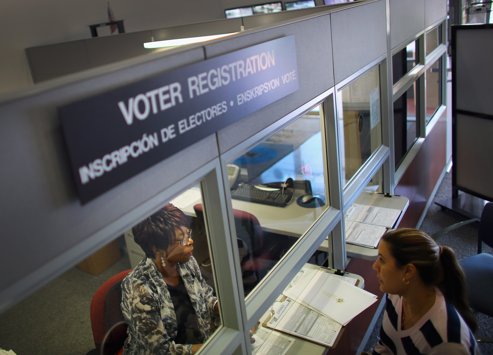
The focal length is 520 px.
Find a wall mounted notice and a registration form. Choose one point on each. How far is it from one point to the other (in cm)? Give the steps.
Wall mounted notice: at (171, 112), depth ≈ 135.1 cm
Registration form: at (304, 323), depth ≈ 211.4 cm
Gap across the image ≈ 88.4 cm
Depth gap = 211.4 - 135.1 = 76.3 cm
Total distance = sqrt(gap across the image^2 + depth gap^2) = sqrt(88.4^2 + 76.3^2) = 116.8 cm
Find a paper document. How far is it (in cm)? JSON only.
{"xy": [335, 298], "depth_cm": 222.0}
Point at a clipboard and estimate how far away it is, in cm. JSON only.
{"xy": [299, 336], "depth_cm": 205.1}
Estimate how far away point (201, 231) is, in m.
1.64
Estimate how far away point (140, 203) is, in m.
1.34
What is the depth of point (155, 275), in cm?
167.4
